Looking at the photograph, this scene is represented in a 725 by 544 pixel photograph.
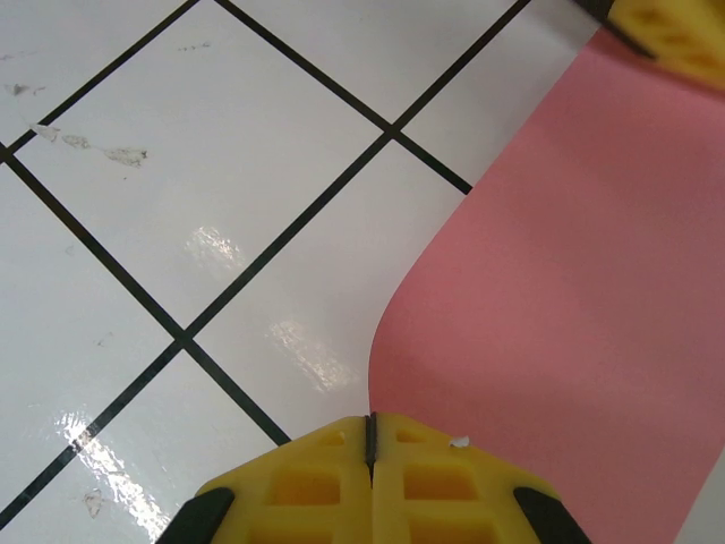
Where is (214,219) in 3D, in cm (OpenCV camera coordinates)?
(-5.0, -2.0, 15.3)

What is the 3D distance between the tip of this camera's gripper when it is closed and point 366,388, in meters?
0.043

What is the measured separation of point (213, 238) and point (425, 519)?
119 millimetres

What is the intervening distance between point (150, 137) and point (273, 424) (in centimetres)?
11.1

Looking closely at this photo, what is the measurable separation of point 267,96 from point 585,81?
0.379 ft

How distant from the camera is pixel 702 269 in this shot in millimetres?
138

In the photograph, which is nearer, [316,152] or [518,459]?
[518,459]

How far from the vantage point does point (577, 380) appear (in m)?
0.131

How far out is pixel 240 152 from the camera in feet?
0.522

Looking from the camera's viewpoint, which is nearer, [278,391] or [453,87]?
[278,391]

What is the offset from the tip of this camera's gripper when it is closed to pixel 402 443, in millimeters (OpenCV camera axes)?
(5, -5, -16)

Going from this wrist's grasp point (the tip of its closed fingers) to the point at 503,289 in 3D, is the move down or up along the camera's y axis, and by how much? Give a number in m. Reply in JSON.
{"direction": "up", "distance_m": 0.030}

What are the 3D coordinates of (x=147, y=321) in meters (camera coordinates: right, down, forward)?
(-0.069, 0.014, 0.144)

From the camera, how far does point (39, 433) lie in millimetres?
135

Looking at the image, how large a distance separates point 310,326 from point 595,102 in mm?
126

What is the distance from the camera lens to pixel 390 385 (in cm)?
13.5

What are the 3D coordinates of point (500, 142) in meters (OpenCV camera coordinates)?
(0.049, -0.047, 0.157)

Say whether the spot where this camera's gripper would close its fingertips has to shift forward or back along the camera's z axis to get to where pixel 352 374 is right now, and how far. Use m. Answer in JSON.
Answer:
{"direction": "forward", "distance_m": 0.045}

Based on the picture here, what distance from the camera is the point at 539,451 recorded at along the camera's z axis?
0.417 ft

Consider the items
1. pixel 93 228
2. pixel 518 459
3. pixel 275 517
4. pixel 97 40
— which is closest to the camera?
pixel 275 517

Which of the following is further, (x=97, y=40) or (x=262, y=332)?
(x=97, y=40)

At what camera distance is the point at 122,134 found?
0.162m

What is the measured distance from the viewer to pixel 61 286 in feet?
0.484

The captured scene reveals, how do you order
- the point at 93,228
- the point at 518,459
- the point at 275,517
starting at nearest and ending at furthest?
the point at 275,517 < the point at 518,459 < the point at 93,228

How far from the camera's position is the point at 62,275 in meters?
0.148

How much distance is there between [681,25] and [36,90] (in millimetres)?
215
